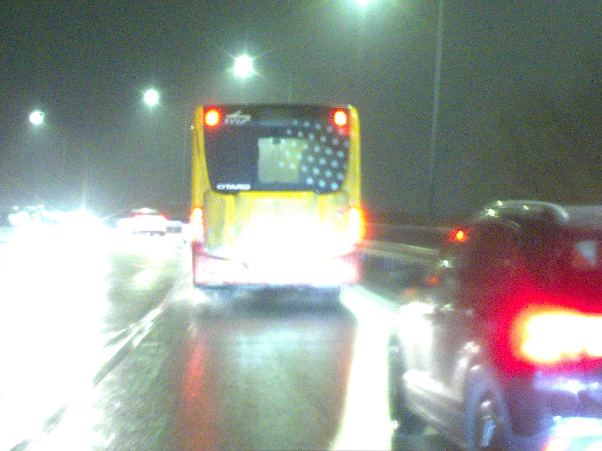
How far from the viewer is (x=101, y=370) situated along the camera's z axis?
1235 cm

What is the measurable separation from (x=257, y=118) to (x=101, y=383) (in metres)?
7.78

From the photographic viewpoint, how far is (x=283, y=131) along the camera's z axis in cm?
1849

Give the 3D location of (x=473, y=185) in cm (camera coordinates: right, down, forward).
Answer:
(550, -127, 4089)

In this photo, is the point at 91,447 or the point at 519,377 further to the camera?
the point at 91,447

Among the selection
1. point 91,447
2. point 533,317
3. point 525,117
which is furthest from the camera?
point 525,117

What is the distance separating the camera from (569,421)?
5084 millimetres

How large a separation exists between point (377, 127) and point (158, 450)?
10.9m

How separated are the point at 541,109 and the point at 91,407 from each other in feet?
98.4

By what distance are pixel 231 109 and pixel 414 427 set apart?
10.1m

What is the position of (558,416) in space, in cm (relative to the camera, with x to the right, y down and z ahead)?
(104, 77, 521)

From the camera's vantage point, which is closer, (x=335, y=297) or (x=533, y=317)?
(x=533, y=317)

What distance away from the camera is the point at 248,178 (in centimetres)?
1841

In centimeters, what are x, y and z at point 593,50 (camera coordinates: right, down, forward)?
(877, -521, 3846)

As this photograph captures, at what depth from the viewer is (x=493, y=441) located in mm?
5931

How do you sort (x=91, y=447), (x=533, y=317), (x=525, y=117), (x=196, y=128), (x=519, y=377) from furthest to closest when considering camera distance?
(x=525, y=117) > (x=196, y=128) > (x=91, y=447) > (x=533, y=317) > (x=519, y=377)

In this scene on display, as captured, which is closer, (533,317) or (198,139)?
(533,317)

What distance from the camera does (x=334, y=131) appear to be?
18.5 meters

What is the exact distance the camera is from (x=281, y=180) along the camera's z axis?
1850 cm

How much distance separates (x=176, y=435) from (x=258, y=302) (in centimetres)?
980

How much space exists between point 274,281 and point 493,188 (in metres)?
24.2

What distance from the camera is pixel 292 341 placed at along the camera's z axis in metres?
18.5

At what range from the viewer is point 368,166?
61.1ft
